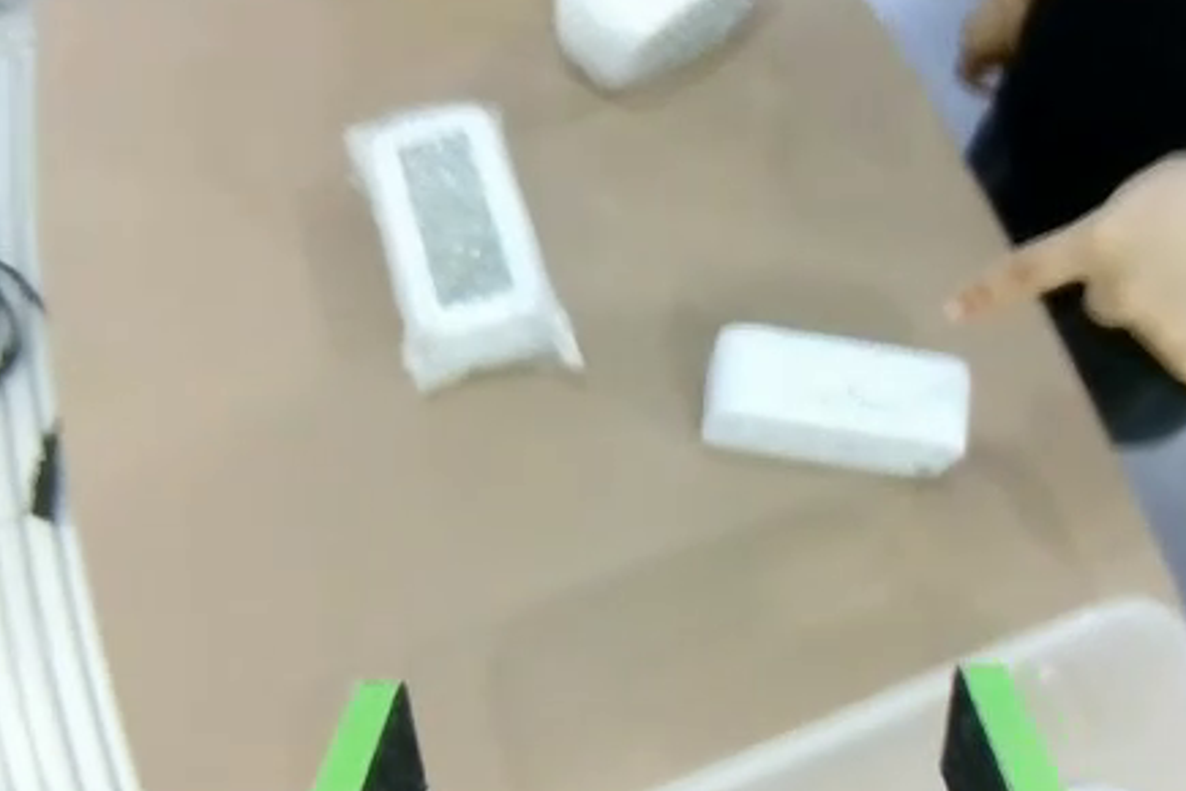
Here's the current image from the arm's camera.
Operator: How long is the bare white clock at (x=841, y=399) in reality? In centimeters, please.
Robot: 13.5 centimeters
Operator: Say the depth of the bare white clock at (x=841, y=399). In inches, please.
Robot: 19.2 inches
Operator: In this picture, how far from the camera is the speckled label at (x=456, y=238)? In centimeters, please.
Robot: 51.5 centimeters
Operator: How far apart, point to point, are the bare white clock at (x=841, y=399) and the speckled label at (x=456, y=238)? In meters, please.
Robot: 0.217 meters
